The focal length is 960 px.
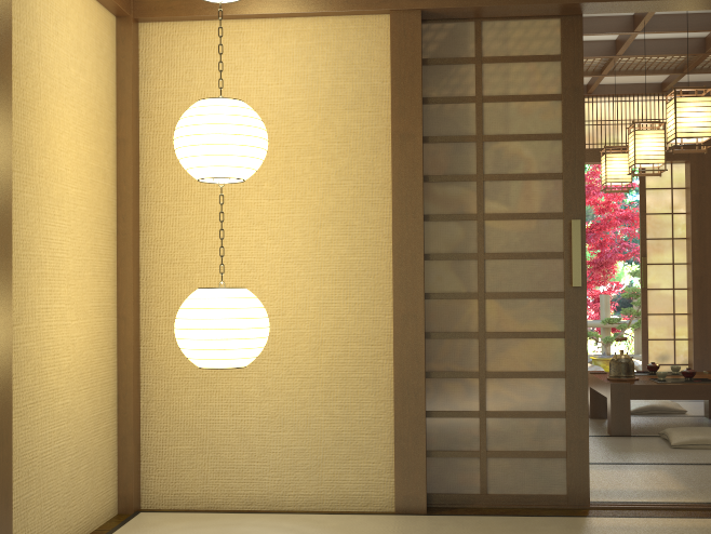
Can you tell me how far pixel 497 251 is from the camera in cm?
439

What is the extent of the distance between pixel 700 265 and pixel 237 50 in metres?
6.35

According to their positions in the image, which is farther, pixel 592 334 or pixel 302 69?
pixel 592 334

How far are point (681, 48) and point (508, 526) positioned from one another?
5293mm

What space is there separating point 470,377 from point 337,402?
619 mm

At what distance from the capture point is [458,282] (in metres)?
4.40

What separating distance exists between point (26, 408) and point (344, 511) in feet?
5.13

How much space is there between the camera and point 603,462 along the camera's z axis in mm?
5395

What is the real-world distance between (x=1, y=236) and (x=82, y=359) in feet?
3.11

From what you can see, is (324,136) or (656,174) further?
(656,174)

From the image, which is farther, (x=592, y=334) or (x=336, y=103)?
(x=592, y=334)

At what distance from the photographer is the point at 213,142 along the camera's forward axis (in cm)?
351

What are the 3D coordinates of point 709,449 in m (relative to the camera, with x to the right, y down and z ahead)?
(2.14, 1.10, 5.79)

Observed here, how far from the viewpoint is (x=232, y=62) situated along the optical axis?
4.38m

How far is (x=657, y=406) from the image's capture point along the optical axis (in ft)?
24.4

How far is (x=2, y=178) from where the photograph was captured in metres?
3.06

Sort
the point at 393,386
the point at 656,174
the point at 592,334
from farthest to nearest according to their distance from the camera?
the point at 592,334 → the point at 656,174 → the point at 393,386

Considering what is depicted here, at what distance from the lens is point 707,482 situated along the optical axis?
4.80 m

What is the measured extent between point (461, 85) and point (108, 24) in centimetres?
161

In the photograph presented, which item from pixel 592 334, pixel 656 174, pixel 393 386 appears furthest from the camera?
pixel 592 334

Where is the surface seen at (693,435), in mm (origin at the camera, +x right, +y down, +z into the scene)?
(2069, 1030, 5874)

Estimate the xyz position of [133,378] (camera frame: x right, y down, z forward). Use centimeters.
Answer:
(-99, 50, 428)

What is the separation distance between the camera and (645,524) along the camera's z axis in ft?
12.9
